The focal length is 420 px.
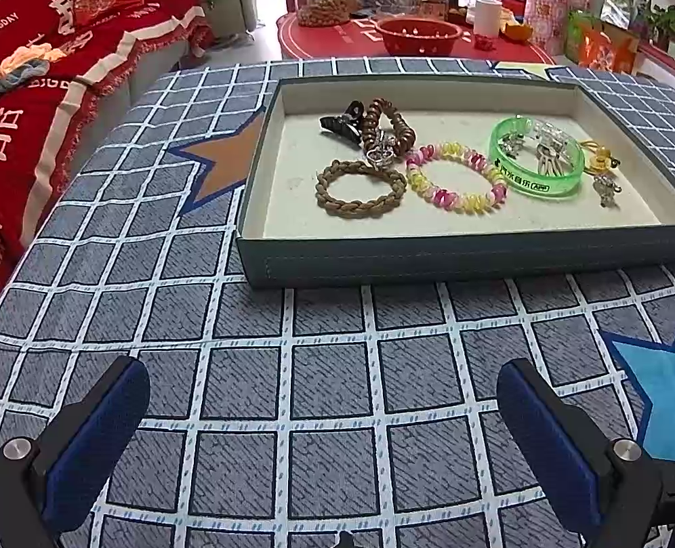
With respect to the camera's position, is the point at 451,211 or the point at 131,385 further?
the point at 451,211

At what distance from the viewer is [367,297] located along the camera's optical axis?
211 mm

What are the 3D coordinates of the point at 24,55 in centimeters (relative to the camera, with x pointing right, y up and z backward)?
(-100.4, 67.7, -92.0)

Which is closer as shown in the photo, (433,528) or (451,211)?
(433,528)

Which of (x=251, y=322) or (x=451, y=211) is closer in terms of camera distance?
(x=251, y=322)

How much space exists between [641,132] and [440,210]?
29.2 centimetres

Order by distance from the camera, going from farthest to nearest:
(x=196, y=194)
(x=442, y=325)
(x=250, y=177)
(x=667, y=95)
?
(x=667, y=95) > (x=196, y=194) > (x=250, y=177) > (x=442, y=325)

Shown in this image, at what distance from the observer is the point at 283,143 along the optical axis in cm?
31.8

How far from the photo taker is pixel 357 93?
340 millimetres

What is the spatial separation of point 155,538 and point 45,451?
0.097 m

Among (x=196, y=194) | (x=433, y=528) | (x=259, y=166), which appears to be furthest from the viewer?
(x=196, y=194)

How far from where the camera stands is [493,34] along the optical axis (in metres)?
0.929

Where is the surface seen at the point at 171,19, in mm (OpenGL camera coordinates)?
(-748, 1137, -1521)

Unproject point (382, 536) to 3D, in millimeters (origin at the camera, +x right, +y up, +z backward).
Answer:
(17, -97, -132)

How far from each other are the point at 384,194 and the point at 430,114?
128 millimetres

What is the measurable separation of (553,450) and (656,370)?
0.146 metres

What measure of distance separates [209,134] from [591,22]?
8.355ft

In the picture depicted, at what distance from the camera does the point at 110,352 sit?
19.0 centimetres

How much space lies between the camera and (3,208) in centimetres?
63.1

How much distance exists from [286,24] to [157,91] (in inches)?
33.03

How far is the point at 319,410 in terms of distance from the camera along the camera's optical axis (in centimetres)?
16.9

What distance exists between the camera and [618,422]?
15.1 cm

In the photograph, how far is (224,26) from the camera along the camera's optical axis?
208.3 centimetres
